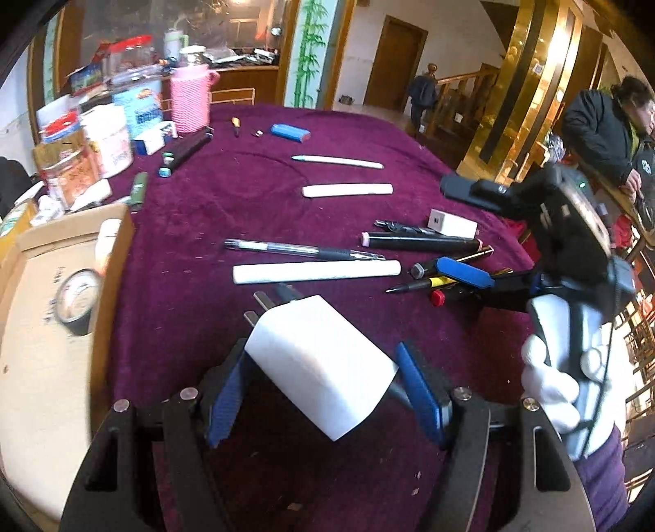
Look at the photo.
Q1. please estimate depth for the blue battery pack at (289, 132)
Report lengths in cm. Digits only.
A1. 40.3

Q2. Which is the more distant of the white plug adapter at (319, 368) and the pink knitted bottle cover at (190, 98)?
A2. pink knitted bottle cover

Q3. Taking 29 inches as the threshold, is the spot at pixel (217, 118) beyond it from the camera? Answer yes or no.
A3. no

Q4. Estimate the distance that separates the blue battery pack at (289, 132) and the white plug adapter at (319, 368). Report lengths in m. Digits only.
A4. 0.434

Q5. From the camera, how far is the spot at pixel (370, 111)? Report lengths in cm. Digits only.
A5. 366.9

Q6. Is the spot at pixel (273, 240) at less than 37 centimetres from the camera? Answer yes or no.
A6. yes

